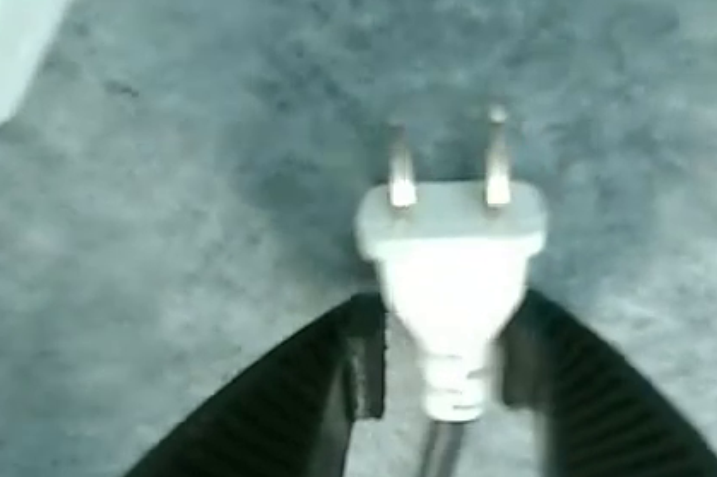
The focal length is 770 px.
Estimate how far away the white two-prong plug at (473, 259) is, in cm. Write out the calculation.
Actual size ≈ 2.4 cm
Edge pixels: (384, 296), (545, 230)
Apparent size = √((545 - 384)² + (296 - 230)²) = 174 px
Depth = focal length × actual size / apparent size = 770 × 2.4 / 174 = 10.6 cm
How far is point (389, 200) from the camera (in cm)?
10.6
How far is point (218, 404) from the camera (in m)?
0.096
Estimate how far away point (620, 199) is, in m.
0.105
